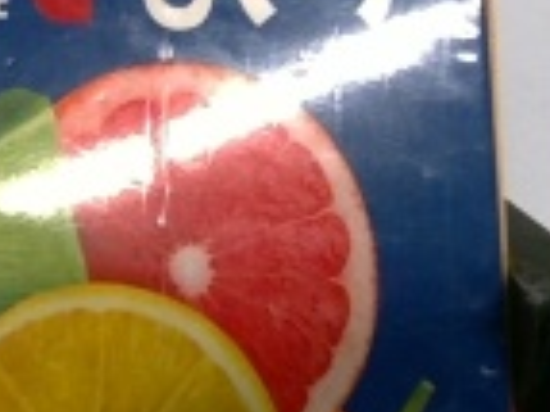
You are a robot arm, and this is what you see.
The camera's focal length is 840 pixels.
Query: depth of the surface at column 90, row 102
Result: 0.078 metres.
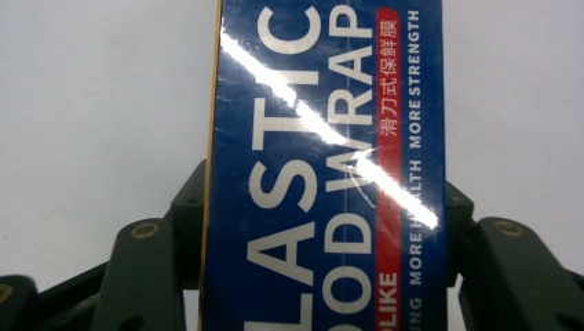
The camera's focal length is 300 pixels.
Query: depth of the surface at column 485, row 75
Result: 0.158 metres.
